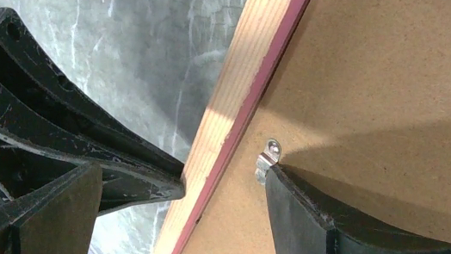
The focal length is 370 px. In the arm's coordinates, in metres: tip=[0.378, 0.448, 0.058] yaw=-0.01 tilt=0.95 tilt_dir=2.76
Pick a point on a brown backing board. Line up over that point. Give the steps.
Brown backing board: pixel (408, 108)
Where the gripper would land: (227, 149)
Error right in the picture ≈ 0.061 m
Error up in the picture ≈ 0.046 m
Picture right, in the arm's axes = (cos(yaw), sin(yaw)) = (cos(-0.01), sin(-0.01)) = (1.000, -0.010)
Picture up, in the arm's axes = (-sin(yaw), cos(yaw)) = (0.010, 1.000)
Move = error right · picture right + error up · picture up = 0.061 · (1.000, -0.010) + 0.046 · (0.010, 1.000) = (0.061, 0.045) m
Goal = tip + move = (0.378, 0.448) + (0.061, 0.045) = (0.439, 0.493) m
Length of the move = √(0.061² + 0.045²) = 0.076 m
Lined up already (within 0.02 m)? 0.076 ≥ 0.02, so no
